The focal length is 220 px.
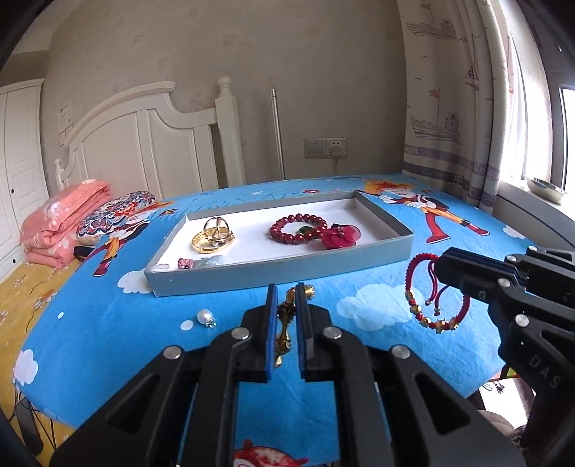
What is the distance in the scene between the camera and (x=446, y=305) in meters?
0.158

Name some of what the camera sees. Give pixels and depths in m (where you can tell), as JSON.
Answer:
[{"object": "window", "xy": [546, 151]}, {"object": "grey cardboard tray", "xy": [280, 271], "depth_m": 0.207}, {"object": "gold bamboo-link bangle", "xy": [286, 323]}, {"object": "red braided cord bracelet", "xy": [435, 294]}]

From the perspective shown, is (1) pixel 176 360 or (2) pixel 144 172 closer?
(1) pixel 176 360

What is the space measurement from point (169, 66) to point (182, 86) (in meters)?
0.157

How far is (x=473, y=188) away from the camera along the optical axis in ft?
1.222

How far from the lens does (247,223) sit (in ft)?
1.116

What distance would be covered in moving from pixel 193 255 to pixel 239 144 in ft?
2.305

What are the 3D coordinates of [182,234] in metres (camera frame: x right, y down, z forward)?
(-0.156, -0.004, 0.305)

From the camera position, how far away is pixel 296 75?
72.9cm

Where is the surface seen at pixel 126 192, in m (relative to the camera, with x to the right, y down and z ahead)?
(-0.872, -0.239, 0.959)

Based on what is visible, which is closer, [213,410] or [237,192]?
[213,410]

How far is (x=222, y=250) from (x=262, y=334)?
214mm

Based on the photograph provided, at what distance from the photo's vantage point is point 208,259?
0.240m

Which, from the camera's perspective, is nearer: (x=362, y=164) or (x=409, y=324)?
(x=409, y=324)

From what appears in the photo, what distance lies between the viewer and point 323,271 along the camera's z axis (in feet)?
0.704

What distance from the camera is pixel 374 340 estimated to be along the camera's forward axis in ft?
0.474

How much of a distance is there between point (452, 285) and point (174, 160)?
105.3 cm

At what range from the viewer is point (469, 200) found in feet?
1.286
